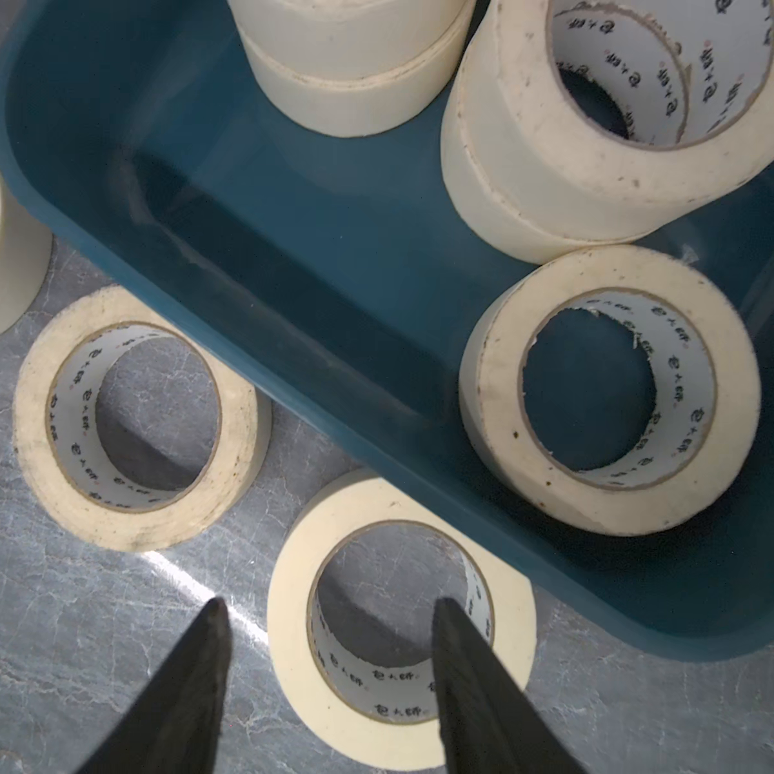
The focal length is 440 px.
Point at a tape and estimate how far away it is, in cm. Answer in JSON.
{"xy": [120, 514], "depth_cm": 19.6}
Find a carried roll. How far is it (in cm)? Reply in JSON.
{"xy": [709, 73], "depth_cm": 17.6}
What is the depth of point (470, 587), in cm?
21.4
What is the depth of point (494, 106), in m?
0.162
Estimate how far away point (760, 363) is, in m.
0.212
